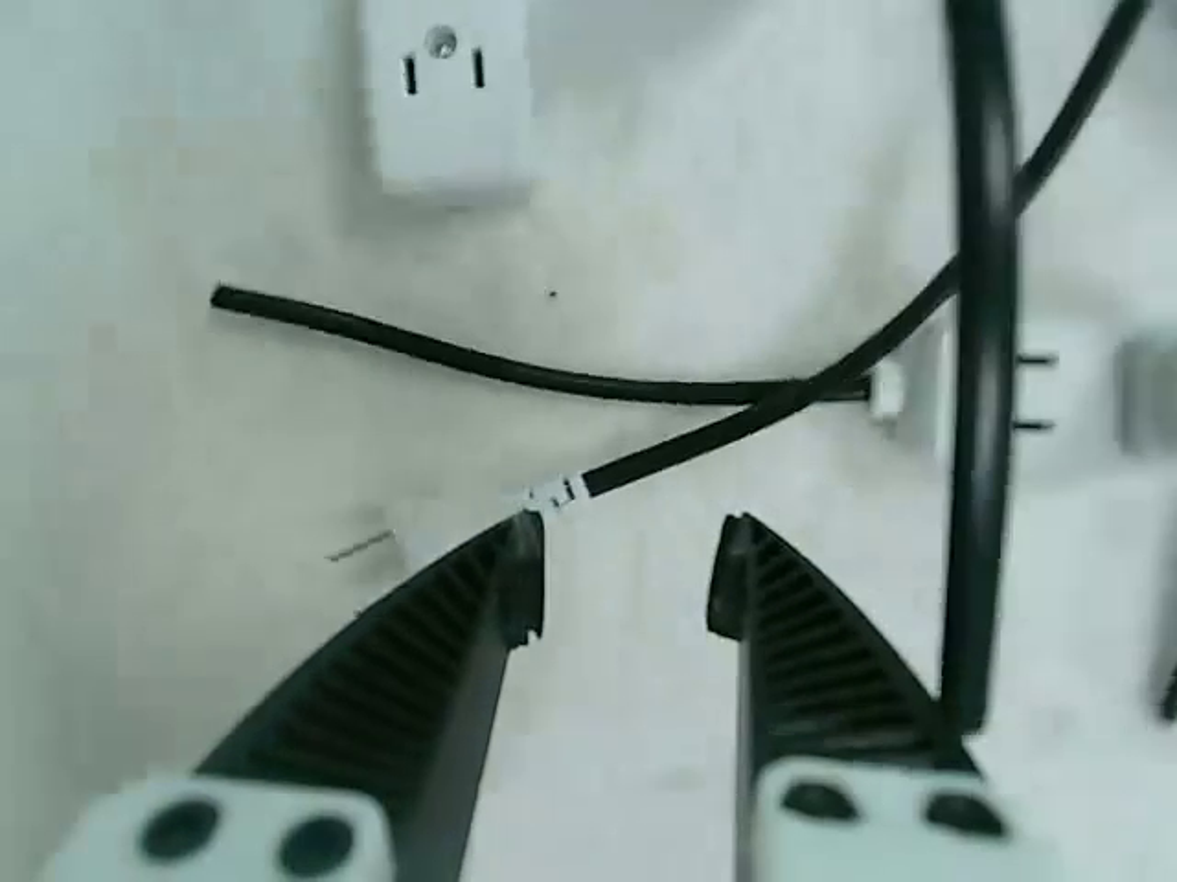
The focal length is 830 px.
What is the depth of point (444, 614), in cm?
10.9
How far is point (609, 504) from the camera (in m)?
0.17
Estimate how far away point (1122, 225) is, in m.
0.16
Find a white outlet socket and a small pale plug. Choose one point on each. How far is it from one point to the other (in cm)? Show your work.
White outlet socket: pixel (444, 83), depth ~ 14.6 cm
Small pale plug: pixel (396, 541), depth ~ 17.4 cm
Offset across the image ~ 8.5 cm
Depth offset = 17.4 - 14.6 = 2.8 cm
Distance = sqrt(offset across the image**2 + depth offset**2) = sqrt(8.5**2 + 2.8**2) = 8.9 cm
